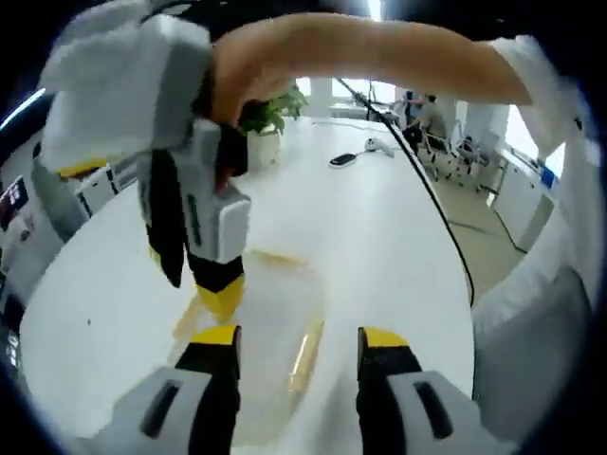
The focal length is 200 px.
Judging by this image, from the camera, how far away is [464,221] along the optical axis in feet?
5.687

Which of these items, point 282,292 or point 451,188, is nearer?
point 282,292

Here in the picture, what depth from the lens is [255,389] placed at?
0.518ft

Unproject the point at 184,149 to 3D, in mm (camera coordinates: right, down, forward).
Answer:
(-50, -37, 71)

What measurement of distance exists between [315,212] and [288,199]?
0.077 m

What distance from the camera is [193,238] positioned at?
96 millimetres

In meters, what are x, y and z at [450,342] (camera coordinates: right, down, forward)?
(0.186, 0.132, 0.166)

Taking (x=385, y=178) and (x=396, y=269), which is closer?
(x=396, y=269)

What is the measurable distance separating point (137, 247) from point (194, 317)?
0.263m

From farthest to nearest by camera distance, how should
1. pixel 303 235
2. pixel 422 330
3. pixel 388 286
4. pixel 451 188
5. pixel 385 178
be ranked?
pixel 451 188 > pixel 385 178 > pixel 303 235 > pixel 388 286 > pixel 422 330

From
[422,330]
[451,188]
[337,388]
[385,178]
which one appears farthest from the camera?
[451,188]

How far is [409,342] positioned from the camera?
0.182 meters

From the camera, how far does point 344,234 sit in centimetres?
33.1

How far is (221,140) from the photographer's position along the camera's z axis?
7.6cm

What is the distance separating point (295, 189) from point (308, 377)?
39.0 centimetres

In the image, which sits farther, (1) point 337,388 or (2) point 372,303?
(2) point 372,303

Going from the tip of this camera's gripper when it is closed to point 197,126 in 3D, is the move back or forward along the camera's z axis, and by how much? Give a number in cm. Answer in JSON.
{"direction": "back", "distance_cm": 5.9}

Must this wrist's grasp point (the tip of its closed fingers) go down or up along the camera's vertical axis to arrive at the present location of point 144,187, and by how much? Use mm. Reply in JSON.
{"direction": "up", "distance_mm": 84}

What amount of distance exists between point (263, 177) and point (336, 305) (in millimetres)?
411

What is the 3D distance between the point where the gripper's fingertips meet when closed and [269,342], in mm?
109

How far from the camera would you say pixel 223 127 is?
0.075 m

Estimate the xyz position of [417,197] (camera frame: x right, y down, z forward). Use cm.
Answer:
(28.4, -9.1, 41.8)

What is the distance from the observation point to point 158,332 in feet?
0.655

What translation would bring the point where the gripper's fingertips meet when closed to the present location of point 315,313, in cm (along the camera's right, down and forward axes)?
(2.1, 4.3, 10.2)

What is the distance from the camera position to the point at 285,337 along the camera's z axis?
0.670ft

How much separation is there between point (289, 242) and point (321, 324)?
149mm

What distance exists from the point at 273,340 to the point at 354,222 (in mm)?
246
